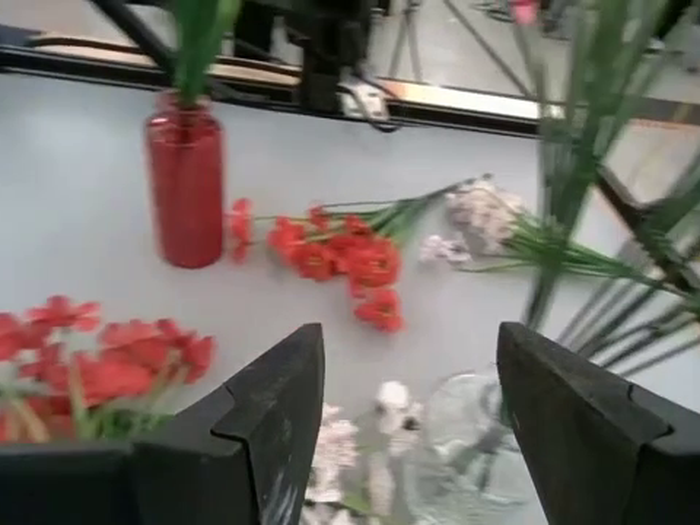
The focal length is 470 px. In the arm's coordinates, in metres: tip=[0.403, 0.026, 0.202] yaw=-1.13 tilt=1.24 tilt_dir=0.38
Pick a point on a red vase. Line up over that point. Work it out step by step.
Red vase: pixel (181, 130)
Where the gripper would land: below the image
Offset right in the image ≈ -0.123 m
Offset up in the image ≈ 0.225 m
Image right, in the arm's axes = (cos(yaw), sin(yaw)) = (cos(-1.13), sin(-1.13)) = (0.427, -0.904)
Image up, in the arm's axes = (-sin(yaw), cos(yaw)) = (0.904, 0.427)
Move = offset right * image right + offset up * image up = -0.123 * (0.427, -0.904) + 0.225 * (0.904, 0.427) = (0.151, 0.207) m
Target = tip + move = (0.403, 0.026) + (0.151, 0.207) = (0.554, 0.233) m
Length of the move = sqrt(0.151^2 + 0.207^2) = 0.256 m
Lined up before the move (within 0.02 m)? 0.256 >= 0.02, so no
